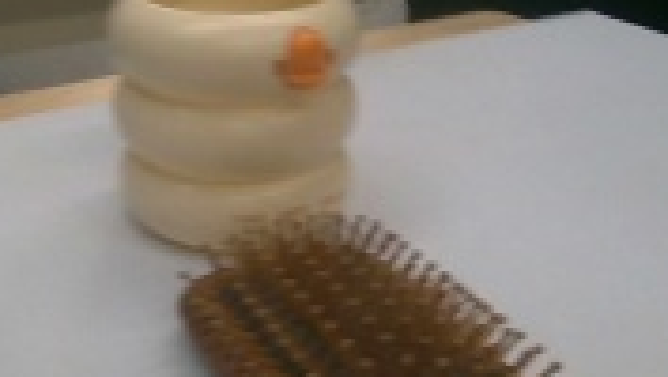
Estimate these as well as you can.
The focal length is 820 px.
Nearer to camera: point (526, 145), or the cup near (235, 99)? Answer in a sentence. Don't guess: give "null" if it isn't shown. That's the cup near (235, 99).
